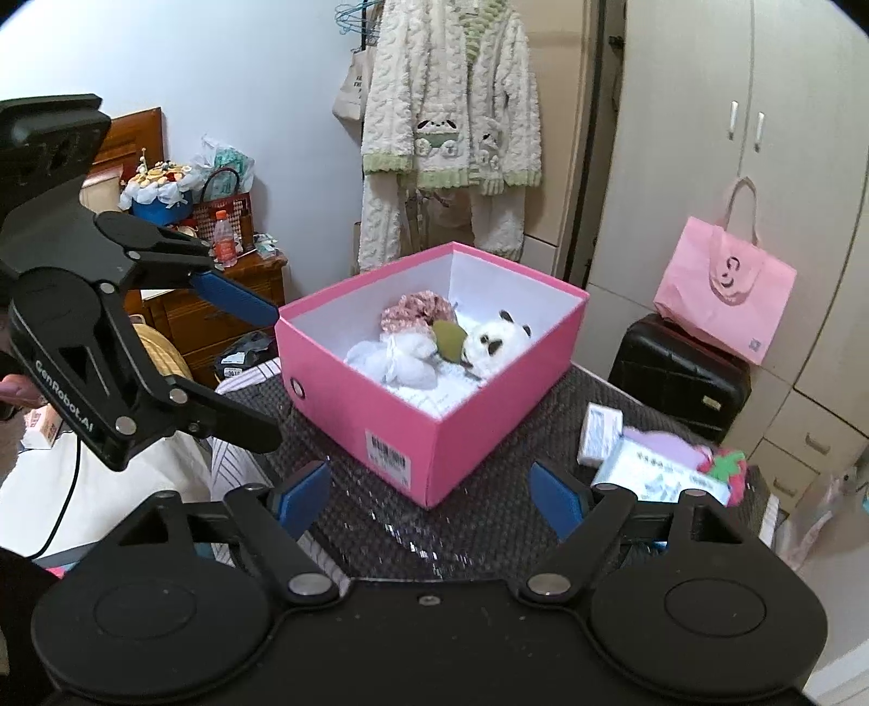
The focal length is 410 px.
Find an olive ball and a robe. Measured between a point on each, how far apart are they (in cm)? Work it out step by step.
Olive ball: pixel (448, 340), depth ≈ 47.1 cm
Robe: pixel (451, 136), depth ≈ 93.1 cm
Gap across the image ≈ 59.3 cm
Depth gap = 93.1 - 47.1 = 46.0 cm
Straight-line distance = √(gap across the image² + depth gap²) = √(59.3² + 46.0²) = 75.0 cm
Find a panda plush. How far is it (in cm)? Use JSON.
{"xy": [497, 340], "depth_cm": 42.9}
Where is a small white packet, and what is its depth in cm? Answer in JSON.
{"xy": [598, 435], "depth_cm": 38.6}
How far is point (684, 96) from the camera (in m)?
0.672
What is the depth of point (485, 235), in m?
1.323
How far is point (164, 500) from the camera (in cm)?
7.4
